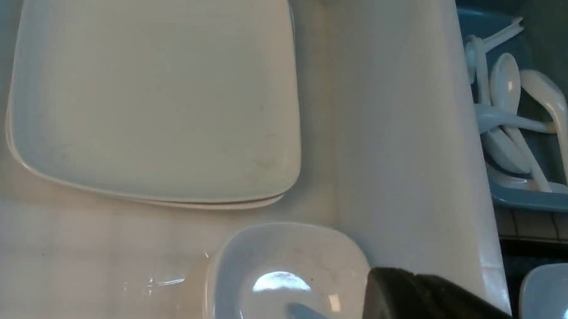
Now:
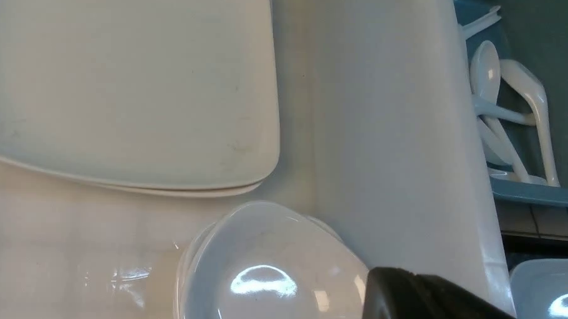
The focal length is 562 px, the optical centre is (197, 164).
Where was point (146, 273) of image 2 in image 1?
[179, 279]
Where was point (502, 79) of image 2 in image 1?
[523, 89]
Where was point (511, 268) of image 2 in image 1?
[525, 272]
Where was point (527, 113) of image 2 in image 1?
[548, 121]
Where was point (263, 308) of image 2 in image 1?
[283, 310]
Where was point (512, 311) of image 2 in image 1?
[509, 311]
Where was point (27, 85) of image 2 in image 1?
[72, 114]
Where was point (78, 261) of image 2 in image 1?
[118, 268]
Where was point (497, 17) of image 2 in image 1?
[519, 28]
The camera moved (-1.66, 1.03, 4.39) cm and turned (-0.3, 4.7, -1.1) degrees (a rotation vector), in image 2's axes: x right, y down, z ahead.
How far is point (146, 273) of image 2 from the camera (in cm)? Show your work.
Same point in image 1: (179, 279)
Lens distortion: small
Corrected for the turn = (179, 279) rotated by (0.3, -4.7, 1.1) degrees = (130, 276)
Parallax in x = 130 − 146 = -16 px
Pixels from centre = 130 − 197 = -67 px
Depth = (focal length × move right − pixels from centre × move ahead) / parallax = (562 × (-1.66) − (-67) × 4.39) / (-16) = (-932.92 − (-294.13)) / (-16) = -638.79 / (-16) = 39.9 cm
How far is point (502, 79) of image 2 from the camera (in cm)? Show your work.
Same point in image 1: (523, 89)
Lens distortion: small
Corrected for the turn = (523, 89) rotated by (0.3, -4.7, 1.1) degrees = (466, 95)
Parallax in x = 466 − 502 = -36 px
Pixels from centre = 466 − 197 = 269 px
Depth = (focal length × move right − pixels from centre × move ahead) / parallax = (562 × (-1.66) − 269 × 4.39) / (-36) = (-932.92 − 1180.91) / (-36) = -2113.83 / (-36) = 58.7 cm
